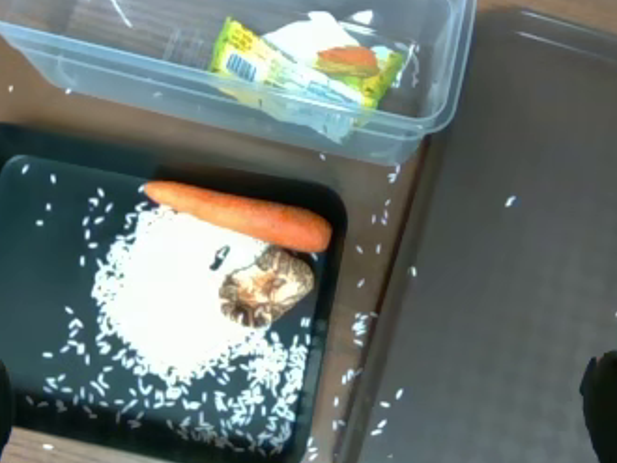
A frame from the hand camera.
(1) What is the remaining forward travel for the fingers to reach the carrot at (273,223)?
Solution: 284 mm
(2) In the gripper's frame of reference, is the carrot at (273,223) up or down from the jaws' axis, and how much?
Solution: down by 142 mm
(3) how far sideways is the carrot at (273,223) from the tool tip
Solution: left by 19 mm
